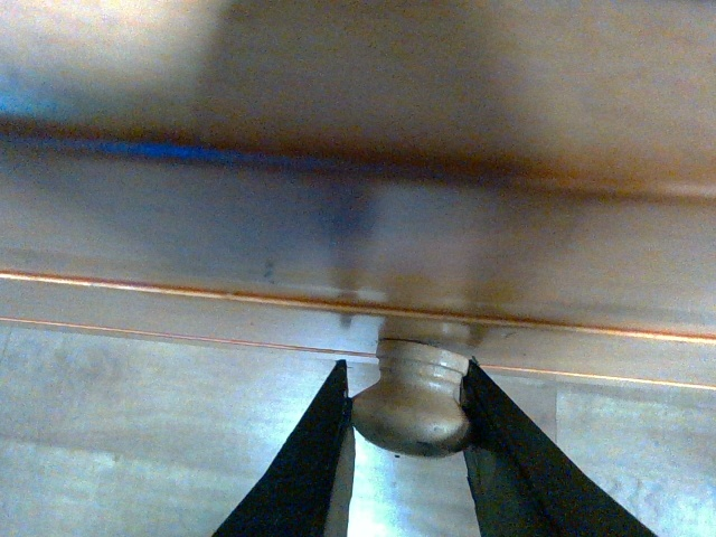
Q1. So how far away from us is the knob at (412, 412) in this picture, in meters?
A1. 0.079 meters

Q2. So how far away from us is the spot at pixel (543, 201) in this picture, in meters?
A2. 0.045 meters

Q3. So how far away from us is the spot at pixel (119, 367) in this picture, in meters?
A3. 0.404 meters

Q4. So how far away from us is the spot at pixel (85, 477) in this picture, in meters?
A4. 0.379 meters

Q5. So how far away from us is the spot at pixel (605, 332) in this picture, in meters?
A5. 0.076 meters

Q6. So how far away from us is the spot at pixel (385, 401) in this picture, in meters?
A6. 0.081 meters

